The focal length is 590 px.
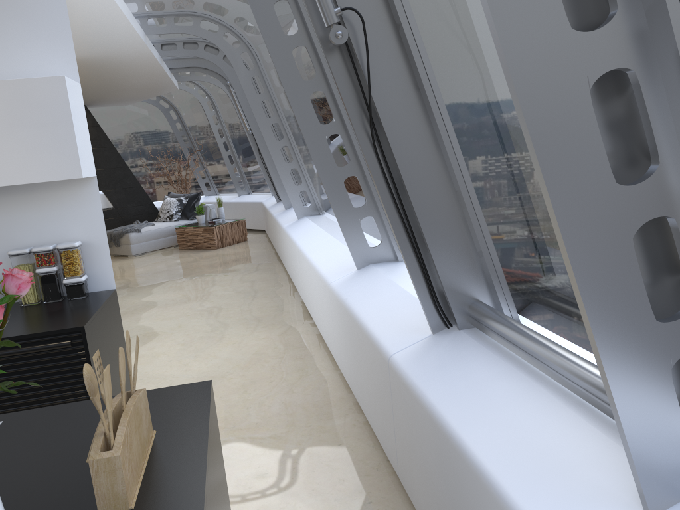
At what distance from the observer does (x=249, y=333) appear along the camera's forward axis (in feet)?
17.3

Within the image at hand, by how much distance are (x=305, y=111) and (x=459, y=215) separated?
1.75m

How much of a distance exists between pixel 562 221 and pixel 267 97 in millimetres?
6432

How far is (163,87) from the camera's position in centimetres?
1043

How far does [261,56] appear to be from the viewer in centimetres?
664

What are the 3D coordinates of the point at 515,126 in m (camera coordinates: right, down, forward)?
(0.52, -0.38, 1.75)

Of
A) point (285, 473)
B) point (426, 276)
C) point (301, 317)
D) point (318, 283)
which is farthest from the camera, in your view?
point (301, 317)

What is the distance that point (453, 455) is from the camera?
1837 mm

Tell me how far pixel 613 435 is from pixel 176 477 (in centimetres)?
110

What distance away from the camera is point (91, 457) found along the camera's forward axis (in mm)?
1184

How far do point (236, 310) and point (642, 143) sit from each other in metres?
5.24

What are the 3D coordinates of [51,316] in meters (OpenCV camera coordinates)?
(-1.45, 0.31, 2.96)

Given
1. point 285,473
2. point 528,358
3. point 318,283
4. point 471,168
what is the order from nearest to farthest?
1. point 528,358
2. point 471,168
3. point 285,473
4. point 318,283

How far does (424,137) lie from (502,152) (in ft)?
1.59

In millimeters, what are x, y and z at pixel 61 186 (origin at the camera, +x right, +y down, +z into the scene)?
(-1584, -387, 3349)

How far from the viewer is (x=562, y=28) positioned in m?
1.04

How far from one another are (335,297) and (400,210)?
1.50 metres

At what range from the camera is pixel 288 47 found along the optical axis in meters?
3.73

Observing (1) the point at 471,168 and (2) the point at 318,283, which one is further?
(2) the point at 318,283

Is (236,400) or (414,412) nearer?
(414,412)

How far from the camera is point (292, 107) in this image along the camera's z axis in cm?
379

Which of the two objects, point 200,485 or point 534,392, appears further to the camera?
point 534,392

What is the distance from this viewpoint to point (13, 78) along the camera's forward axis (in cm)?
322
